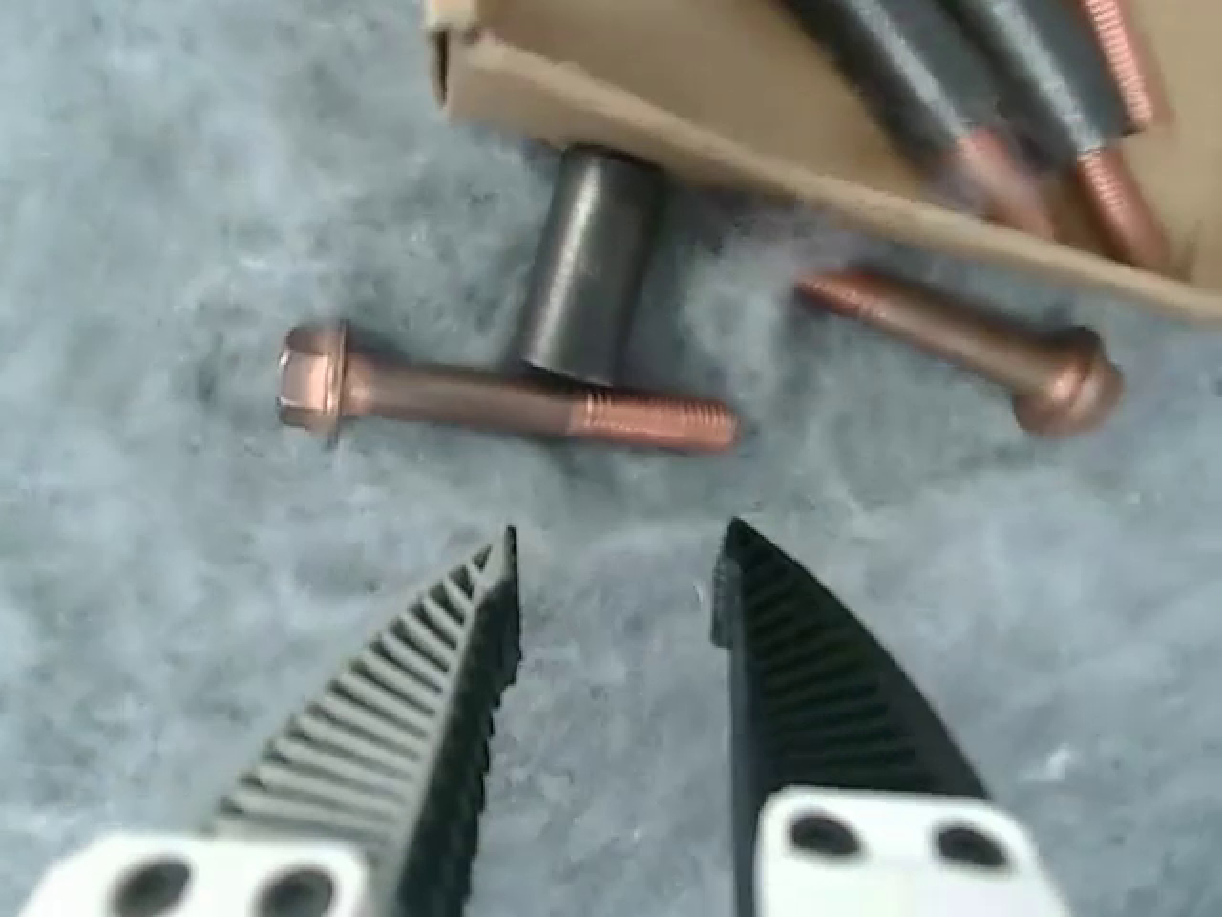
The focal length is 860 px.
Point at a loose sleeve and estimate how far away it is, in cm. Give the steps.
Pixel: (590, 262)
Edges: (561, 376), (620, 154)
Apparent size = √((620 - 561)² + (376 - 154)²) = 230 px
Actual size ≈ 3.4 cm
Distance = focal length × actual size / apparent size = 860 × 3.4 / 230 = 12.7 cm
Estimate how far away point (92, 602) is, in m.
0.140
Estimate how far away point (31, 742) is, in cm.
14.3
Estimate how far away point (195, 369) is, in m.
0.136
